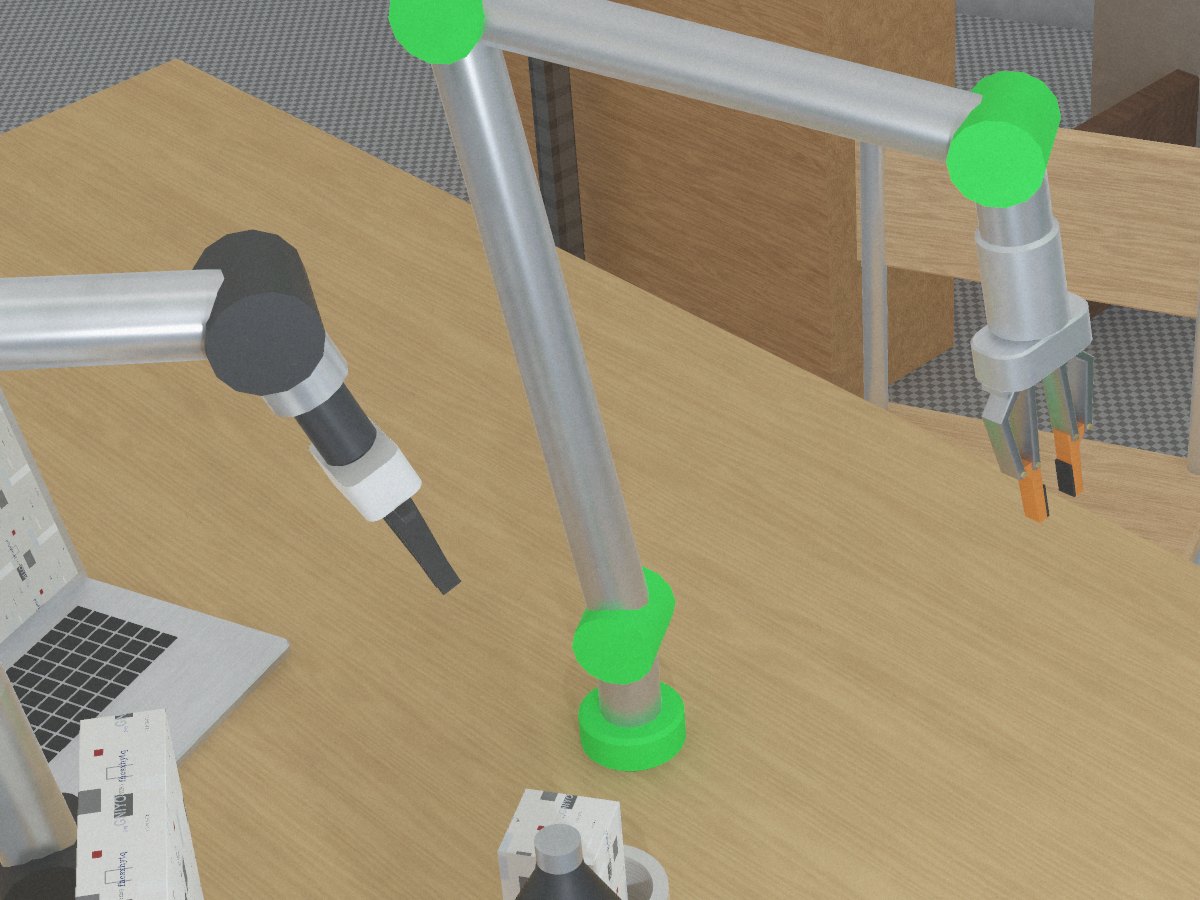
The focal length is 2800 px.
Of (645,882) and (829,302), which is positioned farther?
(829,302)

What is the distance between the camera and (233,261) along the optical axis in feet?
6.211

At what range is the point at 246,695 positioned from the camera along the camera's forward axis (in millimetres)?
2406

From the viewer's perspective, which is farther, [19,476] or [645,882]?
[19,476]

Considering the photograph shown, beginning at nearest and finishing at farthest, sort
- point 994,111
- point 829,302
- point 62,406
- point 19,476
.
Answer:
point 994,111
point 19,476
point 62,406
point 829,302

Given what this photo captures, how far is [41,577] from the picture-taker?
8.216ft

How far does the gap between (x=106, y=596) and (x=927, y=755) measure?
2.493 ft

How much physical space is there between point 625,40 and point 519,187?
157 millimetres

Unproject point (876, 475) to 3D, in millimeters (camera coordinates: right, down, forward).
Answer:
(259, 24, 2618)

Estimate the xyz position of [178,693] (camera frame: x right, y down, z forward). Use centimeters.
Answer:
(-36.2, 20.9, 240.3)

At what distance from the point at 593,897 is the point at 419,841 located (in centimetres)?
47.7

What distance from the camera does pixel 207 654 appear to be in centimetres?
244.4

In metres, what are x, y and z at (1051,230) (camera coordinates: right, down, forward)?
(0.312, -0.152, 1.935)

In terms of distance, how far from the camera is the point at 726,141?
394.7 centimetres

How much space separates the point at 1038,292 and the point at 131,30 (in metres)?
3.610

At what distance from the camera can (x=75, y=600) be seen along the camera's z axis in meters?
2.522

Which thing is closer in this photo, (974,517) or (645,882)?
(645,882)

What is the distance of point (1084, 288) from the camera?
9.978 ft

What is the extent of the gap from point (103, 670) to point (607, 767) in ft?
1.522

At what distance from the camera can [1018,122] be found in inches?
73.48

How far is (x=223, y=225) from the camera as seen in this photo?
3094 millimetres

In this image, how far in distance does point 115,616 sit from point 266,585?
13.9 centimetres

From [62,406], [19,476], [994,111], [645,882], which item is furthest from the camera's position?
[62,406]
